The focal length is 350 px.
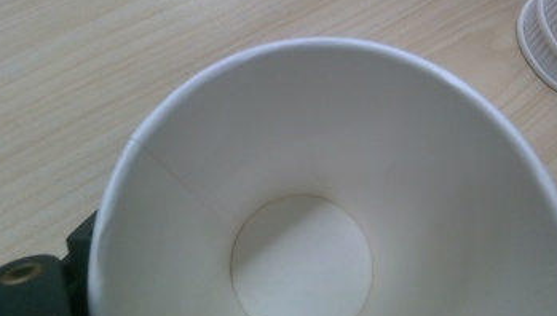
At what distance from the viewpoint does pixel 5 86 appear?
0.17 meters

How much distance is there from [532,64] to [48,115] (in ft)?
0.78

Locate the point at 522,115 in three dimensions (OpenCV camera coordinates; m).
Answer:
(0.120, -0.021, 0.166)

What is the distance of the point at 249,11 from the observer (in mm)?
185

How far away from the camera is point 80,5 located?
0.18m

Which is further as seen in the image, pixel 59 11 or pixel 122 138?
pixel 59 11

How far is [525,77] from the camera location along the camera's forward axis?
0.567 ft

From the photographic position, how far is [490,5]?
18.8 centimetres

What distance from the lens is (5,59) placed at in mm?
173

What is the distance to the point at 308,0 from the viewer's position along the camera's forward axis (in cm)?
18.8

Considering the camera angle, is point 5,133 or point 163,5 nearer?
point 5,133

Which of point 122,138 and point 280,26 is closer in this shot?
point 122,138

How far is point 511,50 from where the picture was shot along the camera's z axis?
17.8cm

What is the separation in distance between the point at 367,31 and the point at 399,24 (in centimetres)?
1.8

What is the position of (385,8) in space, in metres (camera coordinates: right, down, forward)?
(0.058, -0.081, 0.187)

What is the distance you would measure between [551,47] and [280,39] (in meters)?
0.13

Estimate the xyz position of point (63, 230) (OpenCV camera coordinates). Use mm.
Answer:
(-90, 30, 147)

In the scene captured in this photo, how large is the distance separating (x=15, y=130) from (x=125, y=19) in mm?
75

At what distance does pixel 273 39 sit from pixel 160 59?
58mm

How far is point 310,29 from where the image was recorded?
0.18m

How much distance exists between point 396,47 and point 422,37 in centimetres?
1.6
